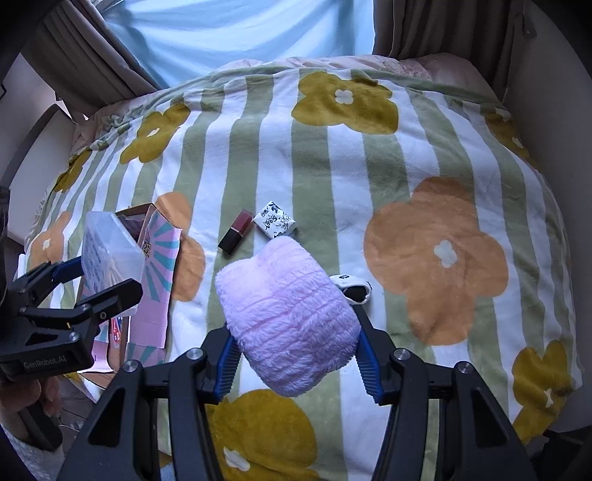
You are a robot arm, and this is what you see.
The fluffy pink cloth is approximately 50 mm in width.
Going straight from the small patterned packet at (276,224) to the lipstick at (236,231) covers 68 mm.
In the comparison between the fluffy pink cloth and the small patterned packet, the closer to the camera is the fluffy pink cloth.
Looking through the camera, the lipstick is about 359 mm away.
